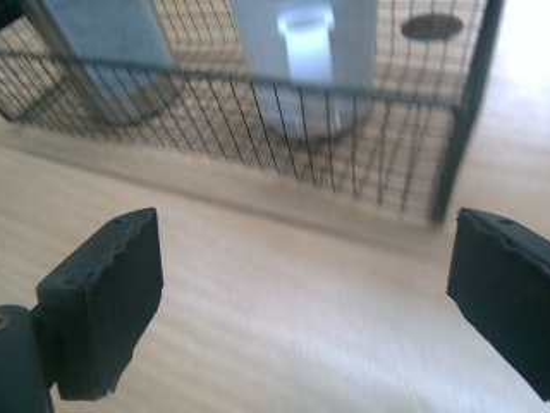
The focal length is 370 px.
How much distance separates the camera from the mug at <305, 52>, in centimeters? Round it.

About 20 cm.

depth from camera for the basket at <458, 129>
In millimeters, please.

About 147 mm.

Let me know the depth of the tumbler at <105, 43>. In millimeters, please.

About 255 mm.

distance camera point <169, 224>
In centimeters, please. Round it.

About 24 cm.

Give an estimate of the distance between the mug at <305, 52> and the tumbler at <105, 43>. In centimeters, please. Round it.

About 15 cm.

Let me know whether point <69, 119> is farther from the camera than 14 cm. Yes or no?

Yes.

